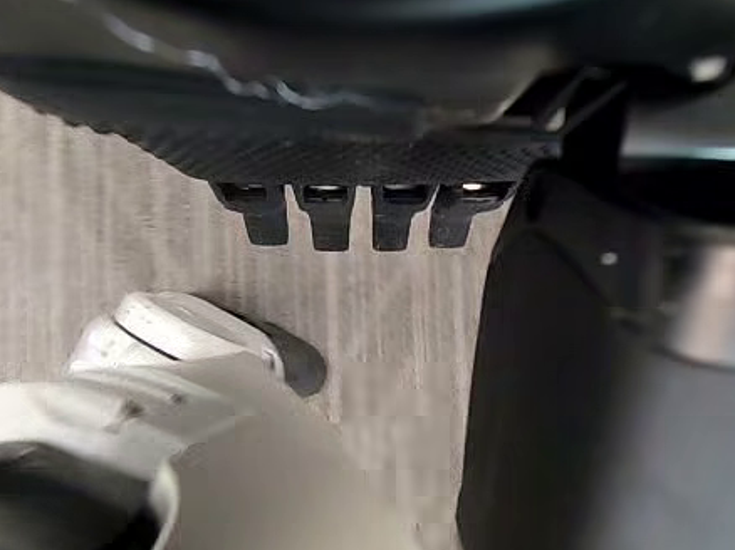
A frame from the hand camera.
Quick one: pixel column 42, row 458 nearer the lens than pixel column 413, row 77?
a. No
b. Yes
a
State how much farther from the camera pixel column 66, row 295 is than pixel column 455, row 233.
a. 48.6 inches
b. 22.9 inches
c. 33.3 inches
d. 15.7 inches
d
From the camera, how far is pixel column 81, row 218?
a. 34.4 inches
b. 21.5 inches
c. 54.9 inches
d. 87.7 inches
b
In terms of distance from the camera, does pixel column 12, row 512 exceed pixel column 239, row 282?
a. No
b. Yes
a
